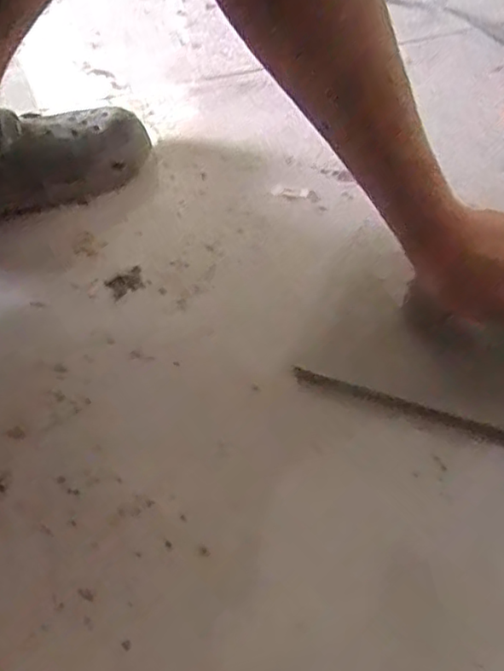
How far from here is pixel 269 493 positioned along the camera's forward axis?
413 millimetres

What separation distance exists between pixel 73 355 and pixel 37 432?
0.070m

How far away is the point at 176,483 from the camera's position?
41.8 cm

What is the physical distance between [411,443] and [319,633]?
13.2 cm

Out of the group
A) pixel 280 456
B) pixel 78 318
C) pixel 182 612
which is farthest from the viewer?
pixel 78 318

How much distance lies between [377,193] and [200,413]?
0.610 ft

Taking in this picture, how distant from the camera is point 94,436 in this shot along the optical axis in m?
0.448

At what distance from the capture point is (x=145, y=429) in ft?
1.470

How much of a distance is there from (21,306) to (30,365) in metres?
0.069

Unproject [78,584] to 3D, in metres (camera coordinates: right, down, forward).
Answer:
(-0.102, 0.146, 0.387)

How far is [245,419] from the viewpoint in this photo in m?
0.446

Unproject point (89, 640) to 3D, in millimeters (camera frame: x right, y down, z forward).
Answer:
(-90, 169, 364)

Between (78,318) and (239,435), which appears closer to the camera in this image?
(239,435)

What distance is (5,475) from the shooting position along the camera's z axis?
429mm

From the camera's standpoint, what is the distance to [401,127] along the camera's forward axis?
0.380 metres

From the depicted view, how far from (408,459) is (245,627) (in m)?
0.144

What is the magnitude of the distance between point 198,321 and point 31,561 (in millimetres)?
205

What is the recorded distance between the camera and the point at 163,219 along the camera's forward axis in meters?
0.587

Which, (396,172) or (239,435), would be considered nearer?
(396,172)

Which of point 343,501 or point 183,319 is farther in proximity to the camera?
point 183,319

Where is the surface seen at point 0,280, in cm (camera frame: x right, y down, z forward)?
(-21.3, -4.6, 55.9)

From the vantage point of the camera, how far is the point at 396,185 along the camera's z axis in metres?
0.392

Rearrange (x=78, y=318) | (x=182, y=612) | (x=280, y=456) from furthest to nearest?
1. (x=78, y=318)
2. (x=280, y=456)
3. (x=182, y=612)
